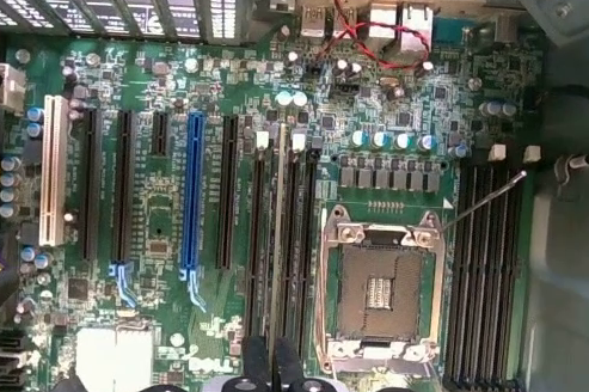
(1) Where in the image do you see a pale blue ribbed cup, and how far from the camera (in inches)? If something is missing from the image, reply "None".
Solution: None
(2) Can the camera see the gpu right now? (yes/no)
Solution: No
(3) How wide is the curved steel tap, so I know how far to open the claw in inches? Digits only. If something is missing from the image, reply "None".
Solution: None
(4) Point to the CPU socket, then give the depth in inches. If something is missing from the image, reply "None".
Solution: (x=380, y=289), 11.2 inches
